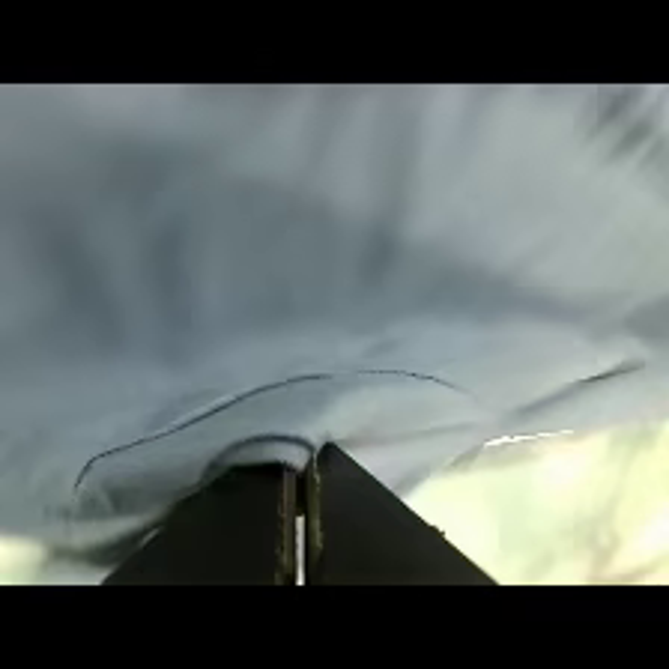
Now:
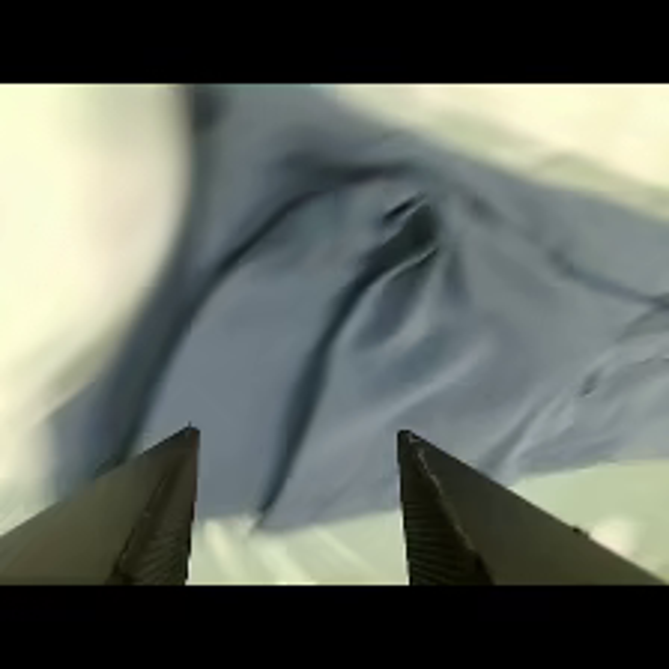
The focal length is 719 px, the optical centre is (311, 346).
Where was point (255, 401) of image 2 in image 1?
out of view
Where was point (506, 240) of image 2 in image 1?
out of view
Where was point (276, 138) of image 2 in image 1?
out of view
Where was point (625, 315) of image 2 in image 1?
out of view
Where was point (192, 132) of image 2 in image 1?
out of view
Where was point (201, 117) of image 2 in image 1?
out of view
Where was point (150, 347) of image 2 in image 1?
out of view
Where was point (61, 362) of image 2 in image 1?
out of view
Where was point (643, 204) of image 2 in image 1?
out of view
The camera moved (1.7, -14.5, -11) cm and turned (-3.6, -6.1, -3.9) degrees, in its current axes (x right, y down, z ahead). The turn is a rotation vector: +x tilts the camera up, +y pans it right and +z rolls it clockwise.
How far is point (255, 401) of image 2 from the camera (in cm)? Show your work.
Match in image 1: out of view, so can't triangulate
Depth by eye ≈ 28.4 cm
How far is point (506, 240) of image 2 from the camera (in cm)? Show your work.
Match in image 1: out of view, so can't triangulate
Depth by eye ≈ 32.2 cm
